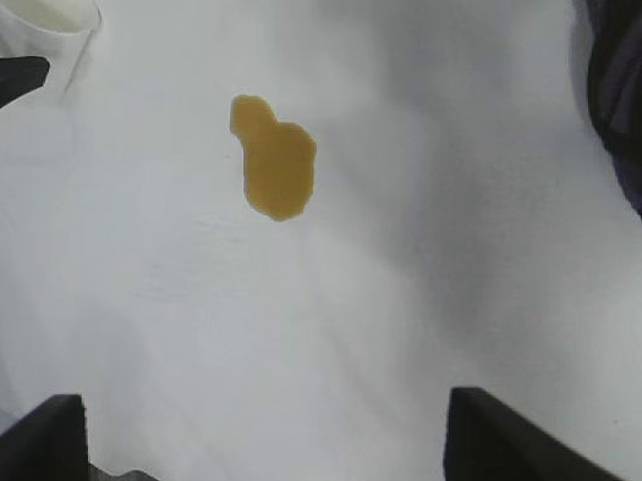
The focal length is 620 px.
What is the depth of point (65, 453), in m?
0.108
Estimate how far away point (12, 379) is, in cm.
63.5
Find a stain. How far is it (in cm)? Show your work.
Position in the image: (279, 149)
Edge pixels: (265, 101), (292, 217)
Apparent size = sqrt((292 - 265)^2 + (217 - 101)^2) = 119 px
Real size ≈ 6.8 cm
Depth = focal length * real size / apparent size = 620 * 6.8 / 119 = 35.4 cm
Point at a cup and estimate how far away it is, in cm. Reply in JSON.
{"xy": [26, 18], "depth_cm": 49.8}
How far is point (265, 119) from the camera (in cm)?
35.5
